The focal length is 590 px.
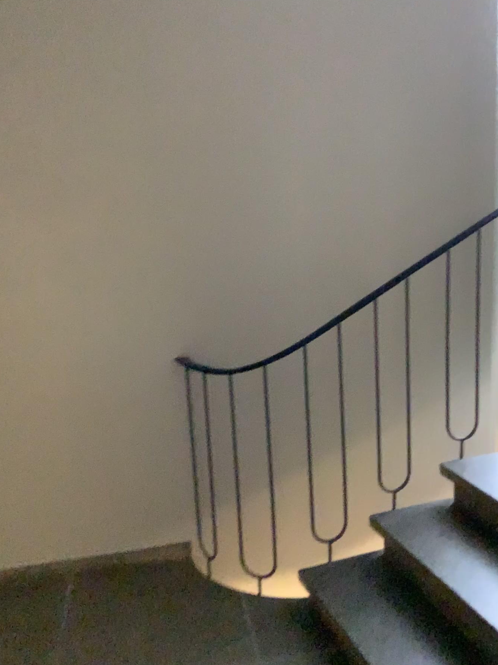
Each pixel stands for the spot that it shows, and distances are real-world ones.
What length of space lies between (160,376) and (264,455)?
23.0 inches

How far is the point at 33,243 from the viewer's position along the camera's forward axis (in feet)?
7.58

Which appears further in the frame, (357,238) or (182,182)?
(357,238)

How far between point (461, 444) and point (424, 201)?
1.05 meters

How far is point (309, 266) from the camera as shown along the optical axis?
8.32ft

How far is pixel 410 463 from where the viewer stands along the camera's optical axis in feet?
9.15

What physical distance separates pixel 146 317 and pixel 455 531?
1.45 m

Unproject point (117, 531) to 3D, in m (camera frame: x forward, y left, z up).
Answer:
(2.57, 0.56, -0.85)

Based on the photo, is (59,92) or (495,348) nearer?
(59,92)

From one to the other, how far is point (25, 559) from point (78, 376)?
0.80 m

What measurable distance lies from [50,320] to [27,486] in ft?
2.30

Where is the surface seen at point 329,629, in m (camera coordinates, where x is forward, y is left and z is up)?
(1.99, -0.27, -0.98)

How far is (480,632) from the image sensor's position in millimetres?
1771

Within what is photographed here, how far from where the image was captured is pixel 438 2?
243 cm

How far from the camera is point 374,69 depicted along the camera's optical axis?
7.97ft

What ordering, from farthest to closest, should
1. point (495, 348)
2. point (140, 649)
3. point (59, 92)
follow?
point (495, 348) → point (59, 92) → point (140, 649)

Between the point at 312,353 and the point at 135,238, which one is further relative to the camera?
the point at 312,353

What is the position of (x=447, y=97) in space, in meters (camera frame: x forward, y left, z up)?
(2.51, -0.85, 1.01)

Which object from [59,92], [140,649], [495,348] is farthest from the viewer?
[495,348]

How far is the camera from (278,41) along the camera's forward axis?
2.34 m

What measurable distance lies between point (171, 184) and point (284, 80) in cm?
62

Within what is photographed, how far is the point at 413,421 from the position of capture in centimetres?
275

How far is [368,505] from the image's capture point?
9.21 feet
